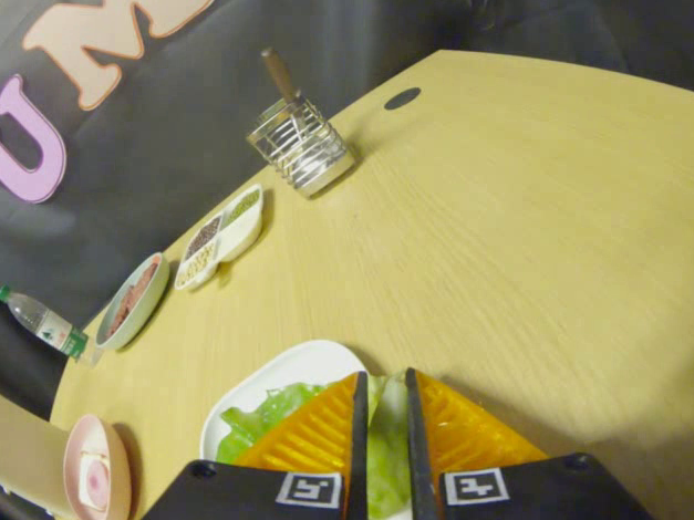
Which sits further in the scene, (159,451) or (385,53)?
(385,53)

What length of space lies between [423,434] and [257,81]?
0.72m

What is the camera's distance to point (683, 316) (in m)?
0.09

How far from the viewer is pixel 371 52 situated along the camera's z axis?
1.901 feet

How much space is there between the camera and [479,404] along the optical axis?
5.28 inches

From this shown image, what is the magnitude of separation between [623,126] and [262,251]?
1.160 feet

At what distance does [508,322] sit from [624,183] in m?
0.11

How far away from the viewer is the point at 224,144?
69.1 centimetres

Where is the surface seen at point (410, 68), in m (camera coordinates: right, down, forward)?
(0.111, -0.419, 0.594)

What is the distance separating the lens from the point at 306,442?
0.322 feet

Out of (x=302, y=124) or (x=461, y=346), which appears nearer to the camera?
(x=461, y=346)

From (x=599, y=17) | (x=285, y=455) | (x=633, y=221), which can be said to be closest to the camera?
(x=285, y=455)

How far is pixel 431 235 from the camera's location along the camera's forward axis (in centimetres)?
23.1

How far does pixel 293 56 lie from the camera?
590 millimetres

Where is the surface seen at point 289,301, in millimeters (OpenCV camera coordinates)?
(-46, 38, 284)

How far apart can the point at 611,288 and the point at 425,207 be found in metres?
0.16

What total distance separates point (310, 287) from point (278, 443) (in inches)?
7.39

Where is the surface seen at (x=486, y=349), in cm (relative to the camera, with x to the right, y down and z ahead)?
(6.1, 4.7, 15.1)

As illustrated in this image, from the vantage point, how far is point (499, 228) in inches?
7.69

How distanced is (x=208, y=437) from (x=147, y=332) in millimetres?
308

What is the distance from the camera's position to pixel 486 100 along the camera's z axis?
1.039ft

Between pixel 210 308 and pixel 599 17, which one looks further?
pixel 599 17

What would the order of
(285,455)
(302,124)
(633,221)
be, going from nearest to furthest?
(285,455), (633,221), (302,124)
